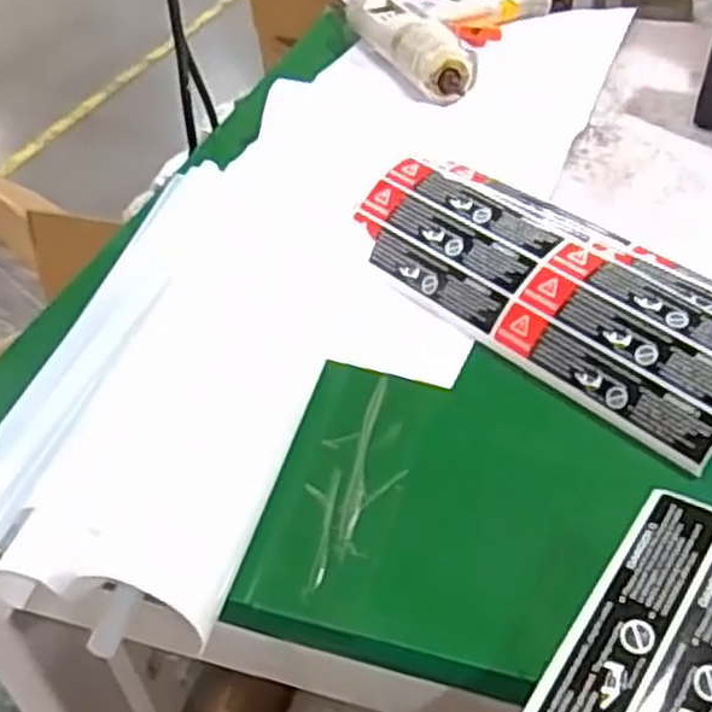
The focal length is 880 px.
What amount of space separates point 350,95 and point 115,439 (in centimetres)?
35.5

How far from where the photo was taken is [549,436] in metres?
0.40

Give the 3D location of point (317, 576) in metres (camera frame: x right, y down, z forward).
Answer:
(-0.015, 0.088, 0.357)

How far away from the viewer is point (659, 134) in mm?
554

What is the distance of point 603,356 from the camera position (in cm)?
41.1

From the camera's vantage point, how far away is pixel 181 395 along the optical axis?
407mm

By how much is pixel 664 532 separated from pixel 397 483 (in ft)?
0.45

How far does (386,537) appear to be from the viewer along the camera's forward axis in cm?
36.7

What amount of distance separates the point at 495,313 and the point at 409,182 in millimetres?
104

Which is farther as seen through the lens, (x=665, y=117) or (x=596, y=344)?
(x=665, y=117)

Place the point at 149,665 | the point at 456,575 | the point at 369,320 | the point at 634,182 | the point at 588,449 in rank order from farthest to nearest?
the point at 149,665 → the point at 634,182 → the point at 369,320 → the point at 588,449 → the point at 456,575

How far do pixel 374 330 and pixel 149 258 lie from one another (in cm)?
14.0

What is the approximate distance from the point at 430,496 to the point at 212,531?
9.4 cm

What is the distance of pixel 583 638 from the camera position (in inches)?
10.69

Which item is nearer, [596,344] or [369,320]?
[596,344]

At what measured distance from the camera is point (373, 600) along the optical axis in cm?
34.4

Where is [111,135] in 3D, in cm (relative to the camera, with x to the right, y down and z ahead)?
(-70.9, -64.0, 258.2)

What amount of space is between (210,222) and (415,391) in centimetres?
17.6

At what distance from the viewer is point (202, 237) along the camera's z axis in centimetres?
51.2

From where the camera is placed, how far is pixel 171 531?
349 millimetres

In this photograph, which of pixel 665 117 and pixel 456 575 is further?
pixel 665 117

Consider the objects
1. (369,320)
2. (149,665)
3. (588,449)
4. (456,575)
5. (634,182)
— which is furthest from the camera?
(149,665)

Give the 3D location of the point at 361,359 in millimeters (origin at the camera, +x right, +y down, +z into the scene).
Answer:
(3, 1, 443)
